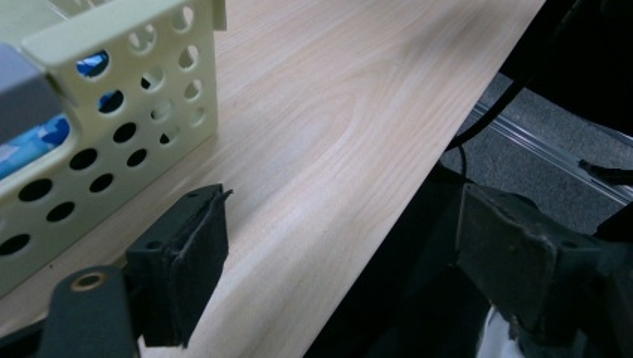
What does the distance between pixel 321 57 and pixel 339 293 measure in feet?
0.485

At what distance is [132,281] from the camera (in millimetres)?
61

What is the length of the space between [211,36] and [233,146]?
0.058 metres

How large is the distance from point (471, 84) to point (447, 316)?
169 mm

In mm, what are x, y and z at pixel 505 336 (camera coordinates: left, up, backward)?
(-132, -110, -225)

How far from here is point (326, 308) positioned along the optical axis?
12.9 centimetres

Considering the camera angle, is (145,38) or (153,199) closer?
(145,38)

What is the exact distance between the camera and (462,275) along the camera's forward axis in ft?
0.838

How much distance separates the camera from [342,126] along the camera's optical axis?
0.181m

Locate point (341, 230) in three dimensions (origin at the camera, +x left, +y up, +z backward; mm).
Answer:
(-11, -23, -147)

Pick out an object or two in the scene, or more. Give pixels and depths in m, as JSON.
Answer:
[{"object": "blue cloth", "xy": [29, 146], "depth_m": 0.096}, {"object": "basket", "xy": [112, 112], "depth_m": 0.100}]

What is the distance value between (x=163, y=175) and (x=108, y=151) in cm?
3.9

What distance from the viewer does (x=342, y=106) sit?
0.189m

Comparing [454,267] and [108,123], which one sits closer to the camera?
[108,123]

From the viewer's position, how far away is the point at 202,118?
0.143 meters

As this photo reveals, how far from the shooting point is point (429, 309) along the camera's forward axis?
0.798ft

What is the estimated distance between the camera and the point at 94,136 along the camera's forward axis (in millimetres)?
99

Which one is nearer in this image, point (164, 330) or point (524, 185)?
point (164, 330)
